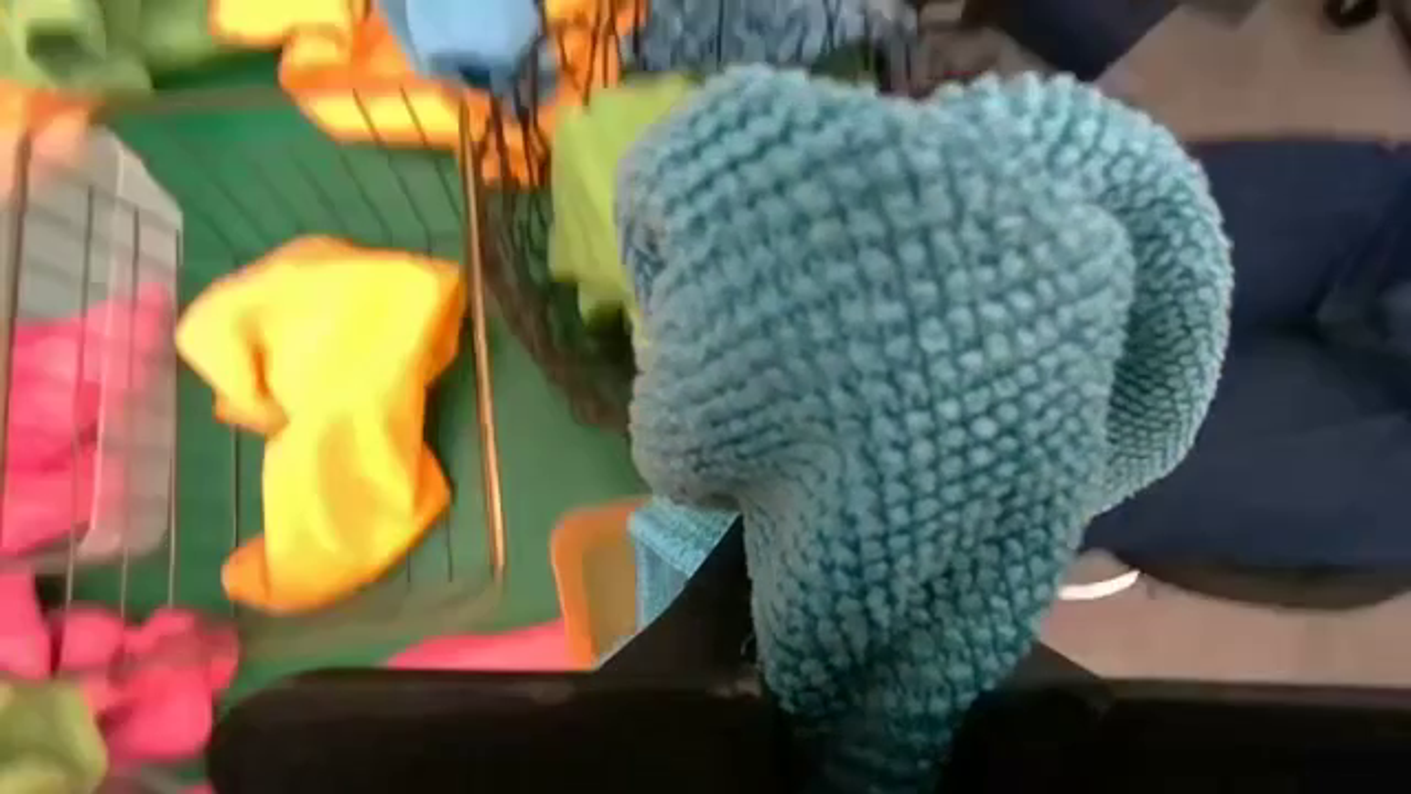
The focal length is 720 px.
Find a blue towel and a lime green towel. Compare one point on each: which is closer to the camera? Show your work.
Blue towel: pixel (849, 208), depth ≈ 6.0 cm
Lime green towel: pixel (600, 129), depth ≈ 36.7 cm
Depths: 6.0 < 36.7
Answer: blue towel
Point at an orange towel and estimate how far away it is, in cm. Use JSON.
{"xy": [320, 334], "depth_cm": 39.9}
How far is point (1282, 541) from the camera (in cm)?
59.1
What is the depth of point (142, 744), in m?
0.382
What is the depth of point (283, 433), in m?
0.393
